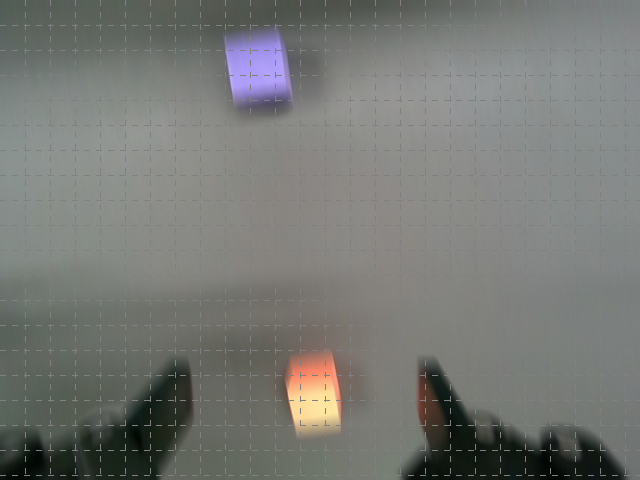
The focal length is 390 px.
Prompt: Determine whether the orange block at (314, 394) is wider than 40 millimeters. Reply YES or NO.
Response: YES.

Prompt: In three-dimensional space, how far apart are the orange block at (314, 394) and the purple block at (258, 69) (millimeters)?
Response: About 395 millimeters.

